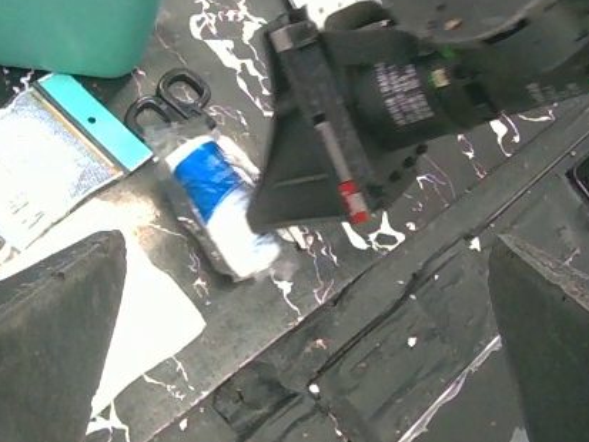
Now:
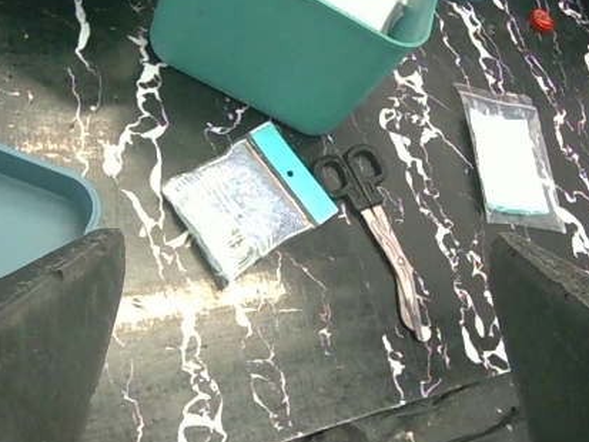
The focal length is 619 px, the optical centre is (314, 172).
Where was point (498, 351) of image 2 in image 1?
[384, 229]
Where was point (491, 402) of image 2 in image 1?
[391, 276]
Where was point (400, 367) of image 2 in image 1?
[288, 285]
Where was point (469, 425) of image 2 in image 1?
[374, 310]
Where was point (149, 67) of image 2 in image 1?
out of view
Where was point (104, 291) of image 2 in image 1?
on the gripper
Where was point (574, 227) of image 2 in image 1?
hidden
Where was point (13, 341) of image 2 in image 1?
on the gripper
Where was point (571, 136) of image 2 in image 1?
out of view
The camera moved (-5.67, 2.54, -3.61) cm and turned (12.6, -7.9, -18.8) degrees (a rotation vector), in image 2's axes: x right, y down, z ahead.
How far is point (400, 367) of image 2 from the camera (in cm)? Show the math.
In image 1: (288, 285)
Lens distortion: small
Without the rotation = (288, 285) rotated by (-12.6, 7.9, 18.8) degrees = (313, 430)
Disparity in x = 313 - 400 = -87 px
Pixels from centre = 313 - 314 = -1 px
Depth = (focal length * move right - pixels from centre * move ahead) / disparity = (619 * (-5.67) - (-1) * (-3.61)) / (-87) = (-3509.73 - 3.61) / (-87) = -3513.34 / (-87) = 40.4 cm
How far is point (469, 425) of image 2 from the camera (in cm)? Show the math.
In image 1: (374, 310)
Lens distortion: small
Without the rotation = (374, 310) rotated by (-12.6, 7.9, 18.8) degrees = (392, 493)
Disparity in x = 392 - 469 = -77 px
Pixels from centre = 392 - 314 = 78 px
Depth = (focal length * move right - pixels from centre * move ahead) / disparity = (619 * (-5.67) - 78 * (-3.61)) / (-77) = (-3509.73 - (-281.58)) / (-77) = -3228.15 / (-77) = 41.9 cm
